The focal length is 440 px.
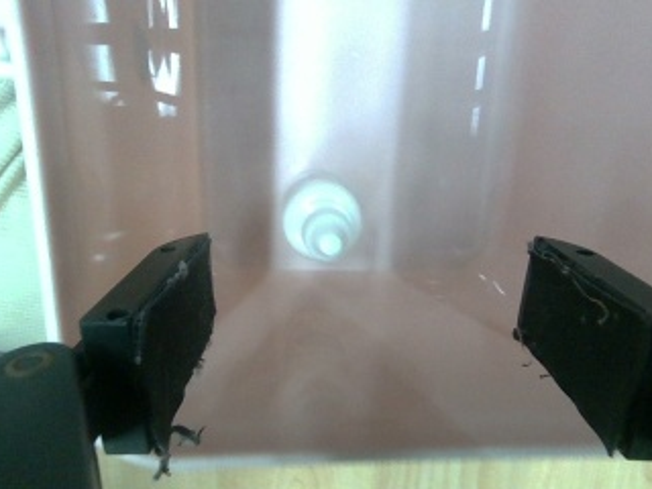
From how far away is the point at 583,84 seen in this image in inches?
6.90

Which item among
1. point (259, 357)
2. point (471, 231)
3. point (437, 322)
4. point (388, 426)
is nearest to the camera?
point (388, 426)

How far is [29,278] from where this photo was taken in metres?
0.25

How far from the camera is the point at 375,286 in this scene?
0.700 ft

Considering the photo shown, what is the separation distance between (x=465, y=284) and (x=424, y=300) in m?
0.04

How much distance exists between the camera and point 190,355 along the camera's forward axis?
90 mm

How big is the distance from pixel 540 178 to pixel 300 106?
0.366ft

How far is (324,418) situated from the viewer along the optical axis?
0.387 feet

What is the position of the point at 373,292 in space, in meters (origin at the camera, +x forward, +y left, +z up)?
(0.206, -0.022, -0.022)

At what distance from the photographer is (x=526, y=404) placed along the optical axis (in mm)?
116

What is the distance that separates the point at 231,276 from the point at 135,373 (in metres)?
0.15

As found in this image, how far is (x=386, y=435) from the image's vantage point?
0.11 meters

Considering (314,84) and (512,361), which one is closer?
(512,361)

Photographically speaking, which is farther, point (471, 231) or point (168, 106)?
point (471, 231)

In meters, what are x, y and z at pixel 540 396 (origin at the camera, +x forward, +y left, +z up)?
(0.116, -0.056, -0.040)

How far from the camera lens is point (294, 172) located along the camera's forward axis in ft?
0.69

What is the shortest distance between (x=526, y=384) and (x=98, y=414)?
0.365ft

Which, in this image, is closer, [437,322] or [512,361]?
[512,361]

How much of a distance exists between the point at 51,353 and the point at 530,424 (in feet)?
0.35

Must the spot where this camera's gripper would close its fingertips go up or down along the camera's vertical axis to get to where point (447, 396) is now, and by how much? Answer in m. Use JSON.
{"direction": "down", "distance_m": 0.038}

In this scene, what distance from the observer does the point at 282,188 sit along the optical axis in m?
0.21

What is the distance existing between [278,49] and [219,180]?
0.210 feet

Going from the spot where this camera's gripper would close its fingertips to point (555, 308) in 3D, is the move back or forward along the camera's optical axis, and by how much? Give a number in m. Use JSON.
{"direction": "back", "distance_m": 0.022}

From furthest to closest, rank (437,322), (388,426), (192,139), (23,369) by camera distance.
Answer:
1. (192,139)
2. (437,322)
3. (388,426)
4. (23,369)

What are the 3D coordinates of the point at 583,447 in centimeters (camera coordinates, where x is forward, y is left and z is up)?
(9.6, -5.6, -4.4)

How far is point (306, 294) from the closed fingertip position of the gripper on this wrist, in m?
0.09

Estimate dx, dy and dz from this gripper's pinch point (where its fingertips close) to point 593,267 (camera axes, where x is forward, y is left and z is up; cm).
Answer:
(-2.8, -4.3, 0.2)
